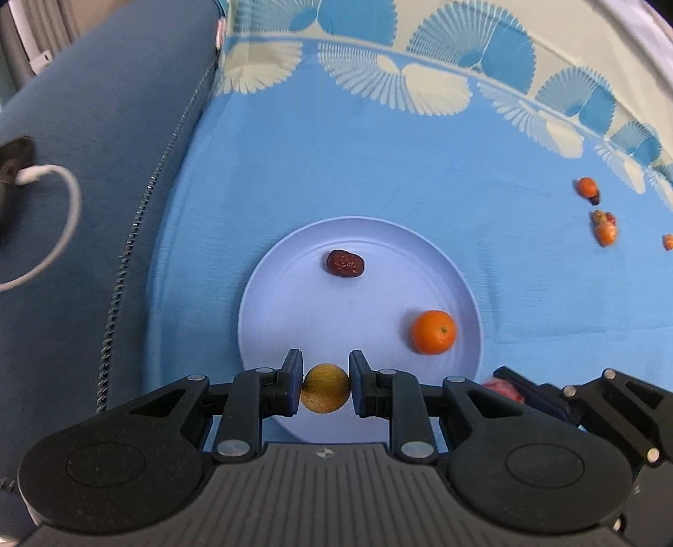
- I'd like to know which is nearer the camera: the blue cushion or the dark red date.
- The blue cushion.
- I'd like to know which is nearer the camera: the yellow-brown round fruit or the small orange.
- The yellow-brown round fruit.
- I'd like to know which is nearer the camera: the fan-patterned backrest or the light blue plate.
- The light blue plate.
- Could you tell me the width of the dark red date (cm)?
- 2.3 centimetres.
